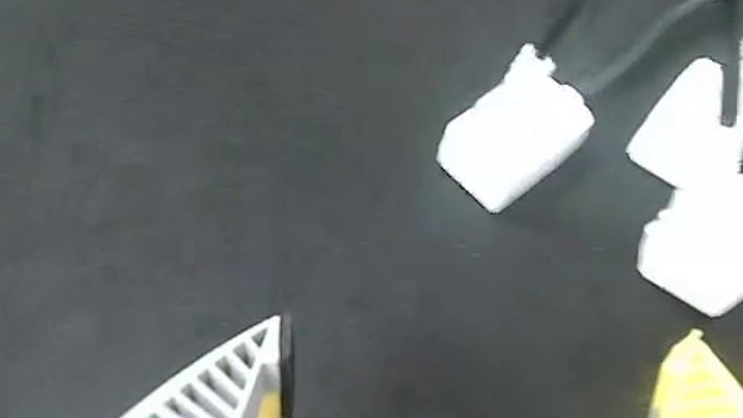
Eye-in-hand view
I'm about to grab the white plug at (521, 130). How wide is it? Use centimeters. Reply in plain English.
Looks like 5.1 centimeters.
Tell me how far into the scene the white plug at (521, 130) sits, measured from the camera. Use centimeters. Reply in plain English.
23.1 centimeters, roughly.
